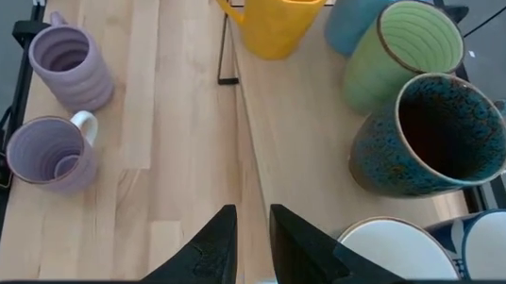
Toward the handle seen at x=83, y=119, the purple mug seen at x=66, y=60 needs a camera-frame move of 51 mm right, 94 mm down and 54 mm back.
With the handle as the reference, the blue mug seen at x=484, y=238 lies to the right in the picture.
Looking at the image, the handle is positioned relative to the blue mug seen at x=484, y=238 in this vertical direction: up.
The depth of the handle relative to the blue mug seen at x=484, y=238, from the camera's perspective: farther.
